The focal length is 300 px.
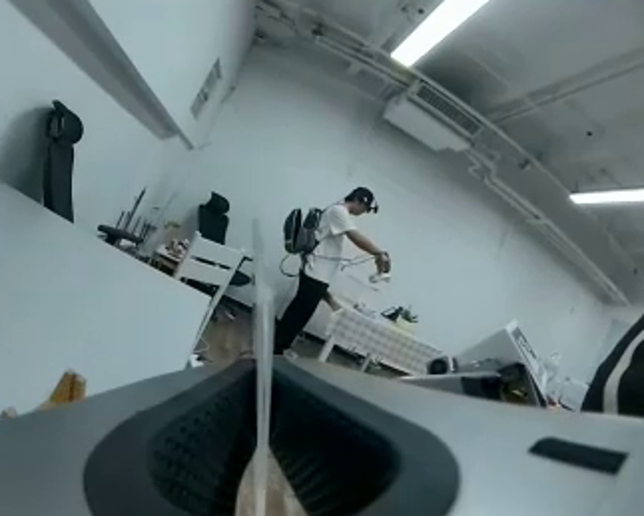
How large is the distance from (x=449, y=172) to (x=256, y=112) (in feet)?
8.101

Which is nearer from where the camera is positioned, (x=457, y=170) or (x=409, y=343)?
(x=409, y=343)

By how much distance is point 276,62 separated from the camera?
296.2cm

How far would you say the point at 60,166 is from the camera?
0.915m

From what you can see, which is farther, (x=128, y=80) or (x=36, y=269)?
(x=128, y=80)

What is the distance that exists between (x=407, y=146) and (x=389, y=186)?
0.549 metres

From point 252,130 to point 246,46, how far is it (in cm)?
90.7

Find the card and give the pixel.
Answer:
(264, 315)

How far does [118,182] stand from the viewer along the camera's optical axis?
175.4cm

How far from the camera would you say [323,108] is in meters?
3.171

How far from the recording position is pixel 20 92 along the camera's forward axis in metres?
0.631

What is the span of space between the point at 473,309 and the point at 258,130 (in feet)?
11.666

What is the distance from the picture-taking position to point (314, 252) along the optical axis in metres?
2.441

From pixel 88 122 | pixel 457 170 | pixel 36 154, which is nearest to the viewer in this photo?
pixel 36 154

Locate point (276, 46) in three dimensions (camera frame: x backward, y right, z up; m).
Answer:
(-2.905, -0.440, 2.404)

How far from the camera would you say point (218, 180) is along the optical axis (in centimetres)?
299.7

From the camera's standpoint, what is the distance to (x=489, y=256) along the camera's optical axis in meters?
3.959

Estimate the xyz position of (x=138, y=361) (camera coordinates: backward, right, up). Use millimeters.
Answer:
(-423, -288, -178)

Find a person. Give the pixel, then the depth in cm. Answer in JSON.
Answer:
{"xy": [323, 250], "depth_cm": 244.3}
